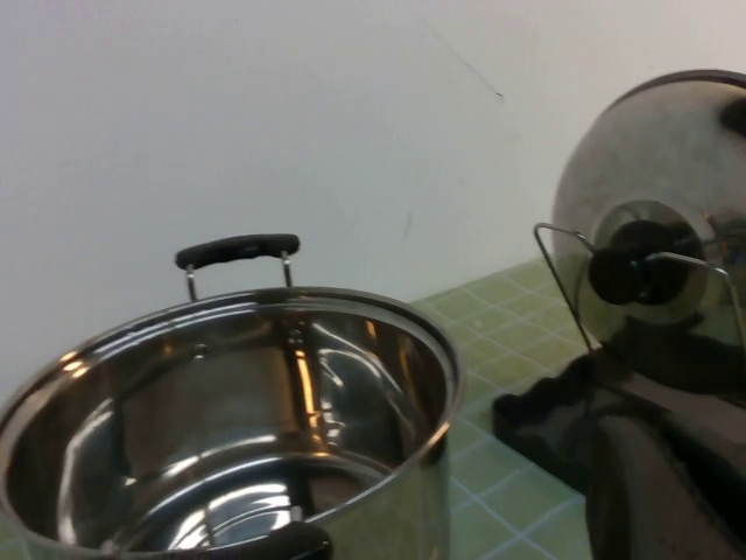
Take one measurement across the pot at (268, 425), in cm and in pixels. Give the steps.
Actual span ≈ 23.1 cm
Edges: (14, 397), (461, 397)
Apparent span = 461 - 14 = 447 px
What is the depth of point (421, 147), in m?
0.67
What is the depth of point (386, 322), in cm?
42.2
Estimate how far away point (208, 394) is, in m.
0.46
